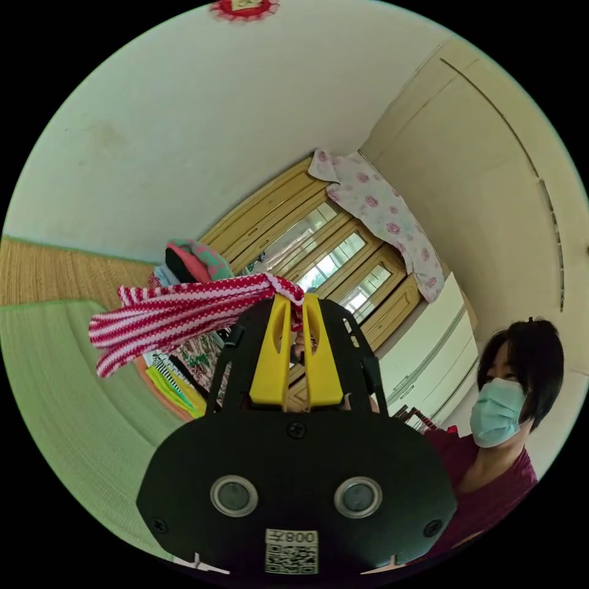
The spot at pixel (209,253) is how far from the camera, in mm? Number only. 983
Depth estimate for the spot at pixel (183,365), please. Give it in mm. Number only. 565
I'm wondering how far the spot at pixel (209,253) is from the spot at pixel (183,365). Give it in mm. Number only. 690
